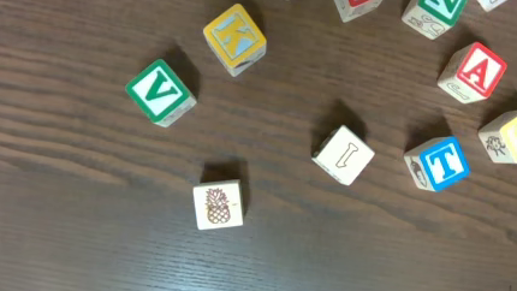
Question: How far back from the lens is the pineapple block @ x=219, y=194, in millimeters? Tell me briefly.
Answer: The pineapple block @ x=219, y=194 is at a depth of 261 millimeters.

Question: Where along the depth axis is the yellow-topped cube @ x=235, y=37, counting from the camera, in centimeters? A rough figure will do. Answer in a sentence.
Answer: The distance from the camera to the yellow-topped cube @ x=235, y=37 is 25 centimeters.

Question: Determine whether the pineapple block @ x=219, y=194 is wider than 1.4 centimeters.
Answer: yes

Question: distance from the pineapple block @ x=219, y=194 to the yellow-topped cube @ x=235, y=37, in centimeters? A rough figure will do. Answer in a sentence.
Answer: In the real scene, the pineapple block @ x=219, y=194 and the yellow-topped cube @ x=235, y=37 are separated by 10 centimeters, point to point.

